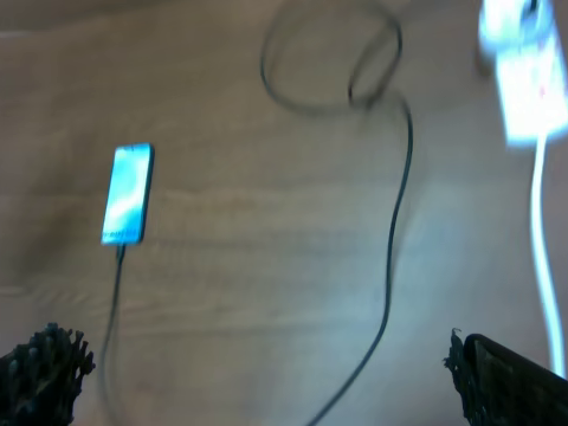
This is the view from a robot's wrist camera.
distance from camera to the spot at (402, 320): 43.3 cm
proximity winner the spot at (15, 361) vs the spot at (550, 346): The spot at (15, 361)
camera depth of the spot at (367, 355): 43.5 cm
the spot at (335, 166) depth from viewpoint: 50.6 cm
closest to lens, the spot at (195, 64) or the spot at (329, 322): The spot at (329, 322)
